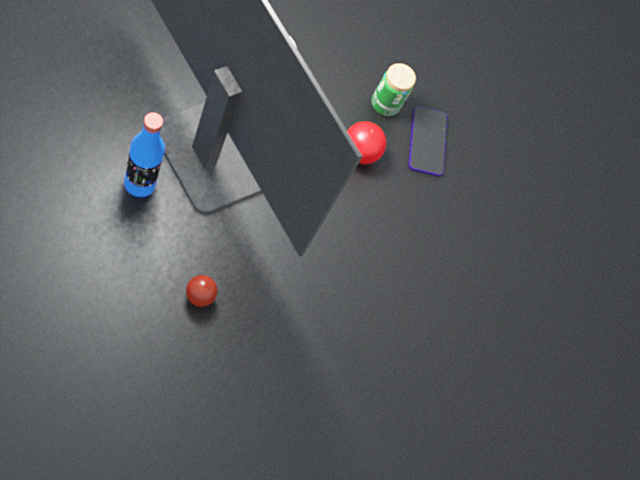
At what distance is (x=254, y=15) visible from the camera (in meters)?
1.63

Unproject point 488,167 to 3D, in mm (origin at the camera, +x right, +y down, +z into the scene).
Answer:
(355, -153, 2192)

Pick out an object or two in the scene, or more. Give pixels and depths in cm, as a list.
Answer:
- monitor (256,117): 177.3 cm
- jar (393,90): 209.6 cm

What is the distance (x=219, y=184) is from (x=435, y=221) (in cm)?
44.4

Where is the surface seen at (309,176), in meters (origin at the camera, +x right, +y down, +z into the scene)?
(-0.017, -0.103, 1.683)

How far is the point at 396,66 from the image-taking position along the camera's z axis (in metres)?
2.10

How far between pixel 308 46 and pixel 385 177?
0.34 m

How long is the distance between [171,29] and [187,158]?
0.24 meters

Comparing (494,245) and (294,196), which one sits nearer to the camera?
(294,196)

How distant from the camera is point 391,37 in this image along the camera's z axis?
2.27 meters

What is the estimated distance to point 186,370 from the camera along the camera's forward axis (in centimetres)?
184.4

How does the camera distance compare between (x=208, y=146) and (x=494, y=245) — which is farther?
(x=494, y=245)

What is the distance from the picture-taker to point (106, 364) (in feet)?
5.94

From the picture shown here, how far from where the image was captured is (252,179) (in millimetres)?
2025

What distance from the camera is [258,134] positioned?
1.79 metres

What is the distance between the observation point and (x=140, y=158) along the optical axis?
183.4cm

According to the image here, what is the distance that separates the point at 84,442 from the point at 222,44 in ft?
2.34

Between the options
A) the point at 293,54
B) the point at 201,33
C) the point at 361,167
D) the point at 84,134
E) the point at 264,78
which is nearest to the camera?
the point at 293,54
